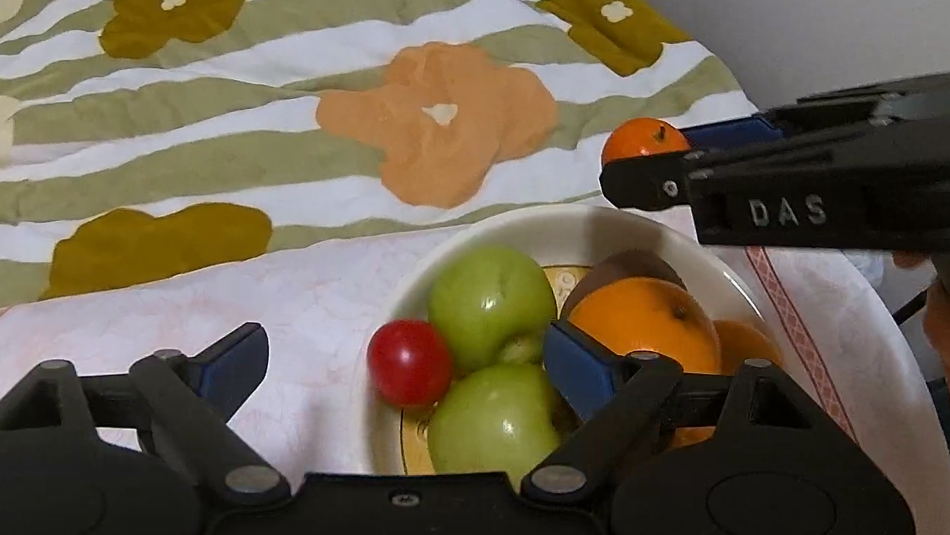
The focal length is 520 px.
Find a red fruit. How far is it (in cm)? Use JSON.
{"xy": [408, 355], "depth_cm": 17.7}
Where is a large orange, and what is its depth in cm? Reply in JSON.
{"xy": [629, 314], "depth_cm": 15.4}
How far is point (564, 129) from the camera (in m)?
0.588
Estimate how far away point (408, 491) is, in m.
0.061
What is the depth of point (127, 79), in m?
0.622
